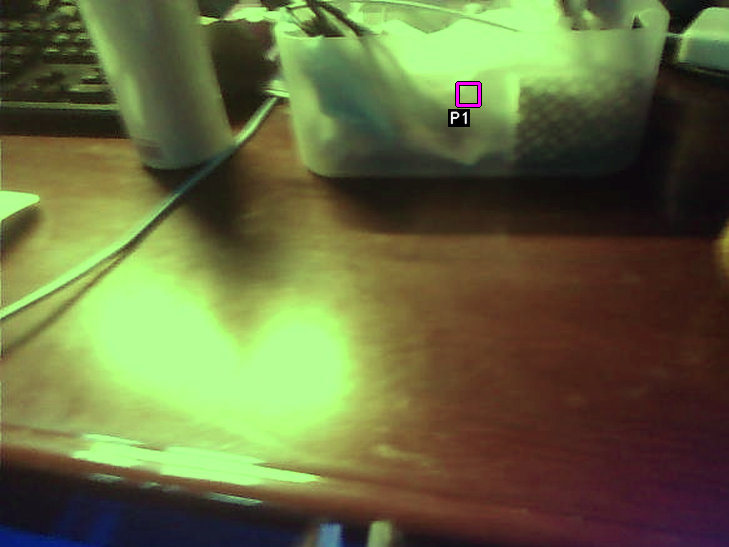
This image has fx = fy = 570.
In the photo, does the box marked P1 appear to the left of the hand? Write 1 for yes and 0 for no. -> 0
